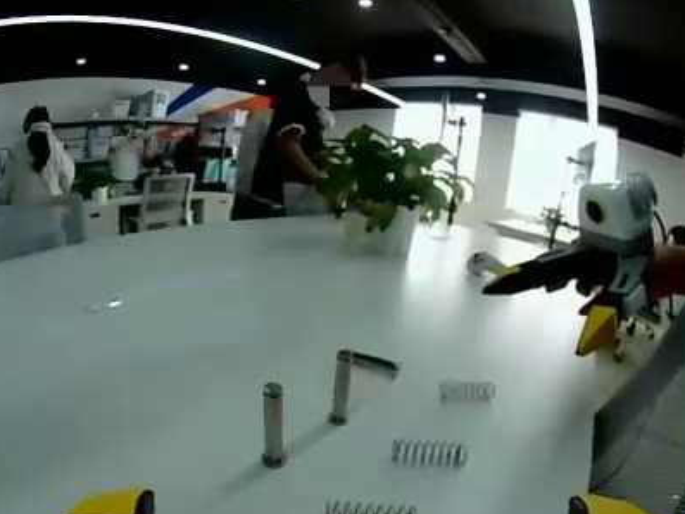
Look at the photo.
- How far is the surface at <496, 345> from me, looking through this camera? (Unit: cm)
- Roughly 42.4 cm
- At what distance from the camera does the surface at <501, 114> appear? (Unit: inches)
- Roughly 180.8 in
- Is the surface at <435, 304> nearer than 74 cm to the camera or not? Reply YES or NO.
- YES
